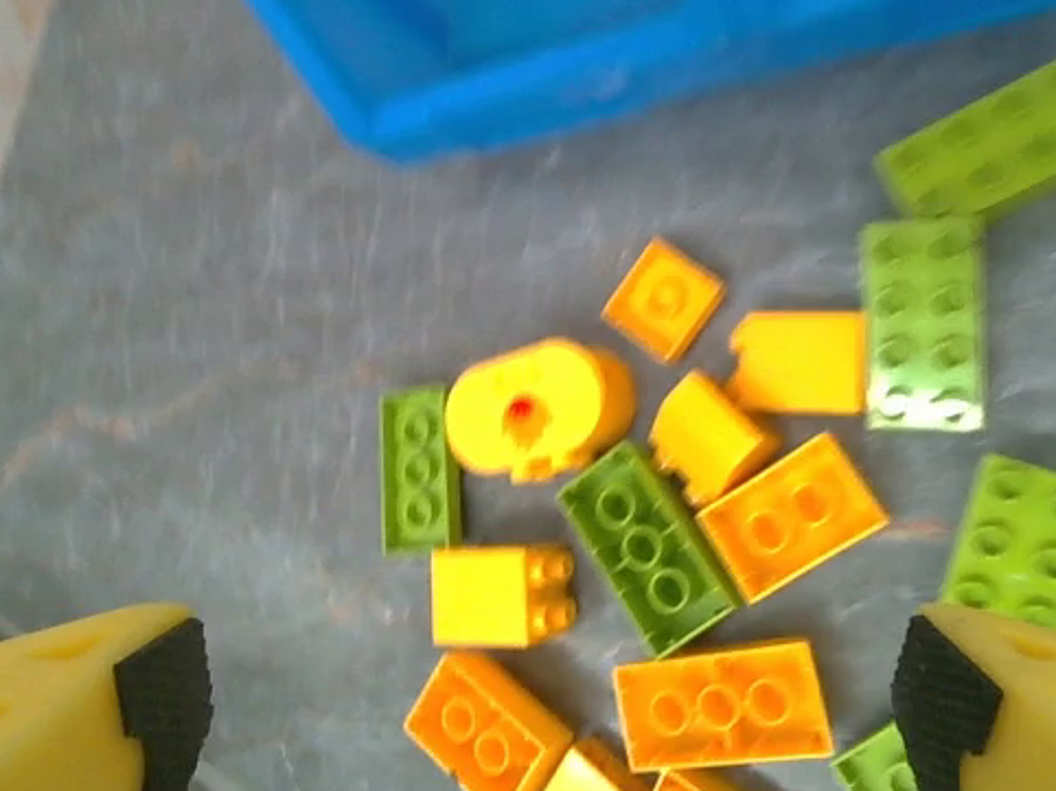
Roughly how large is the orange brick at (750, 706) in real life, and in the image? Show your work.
Real size ≈ 6.5 cm
Edges: (621, 725), (823, 696)
Size in pixels = √((823 − 621)² + (725 − 696)²) = 204 px
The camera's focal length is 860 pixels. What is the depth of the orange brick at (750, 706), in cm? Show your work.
Distance = focal length × real size ÷ size in pixels = 860 × 6.5 ÷ 204 = 27.4 cm
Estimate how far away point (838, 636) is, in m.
0.269
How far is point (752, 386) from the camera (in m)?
0.278
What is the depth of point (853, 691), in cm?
26.4
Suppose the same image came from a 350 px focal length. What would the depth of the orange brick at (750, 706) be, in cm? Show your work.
Distance = focal length × real size ÷ size in pixels = 350 × 6.5 ÷ 204 = 11.2 cm
